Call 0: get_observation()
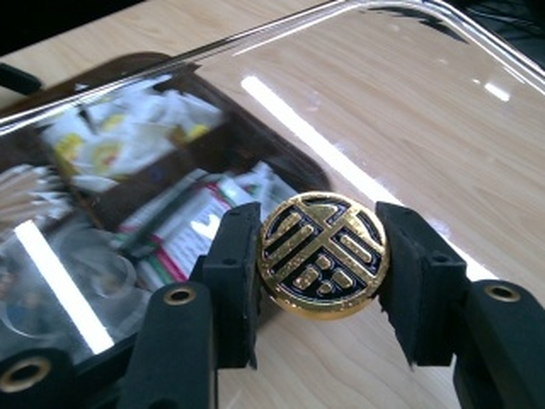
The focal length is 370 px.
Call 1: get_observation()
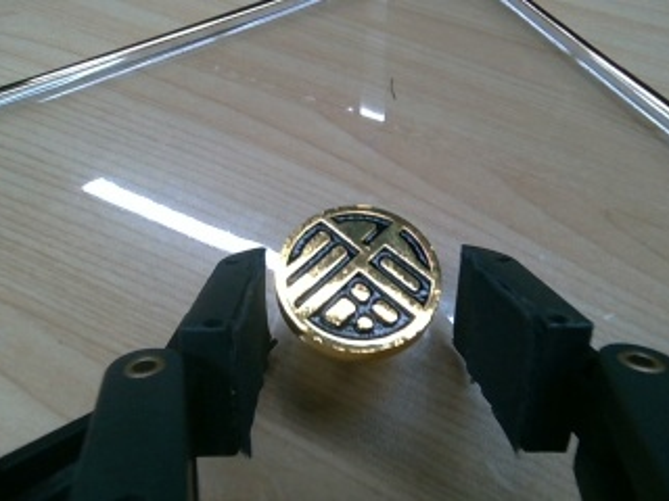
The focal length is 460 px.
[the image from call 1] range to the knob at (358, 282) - 8.7 centimeters.
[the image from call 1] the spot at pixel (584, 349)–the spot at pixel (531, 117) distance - 10.9 centimeters.
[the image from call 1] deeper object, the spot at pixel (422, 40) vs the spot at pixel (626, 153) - The spot at pixel (422, 40).
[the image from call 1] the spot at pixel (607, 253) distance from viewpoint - 12.8 centimeters.
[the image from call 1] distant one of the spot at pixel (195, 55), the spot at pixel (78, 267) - The spot at pixel (195, 55).
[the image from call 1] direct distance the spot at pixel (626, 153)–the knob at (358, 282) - 11.3 centimeters.
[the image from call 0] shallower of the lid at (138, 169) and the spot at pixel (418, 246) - The spot at pixel (418, 246).
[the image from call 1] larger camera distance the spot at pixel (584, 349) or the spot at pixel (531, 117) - The spot at pixel (531, 117).
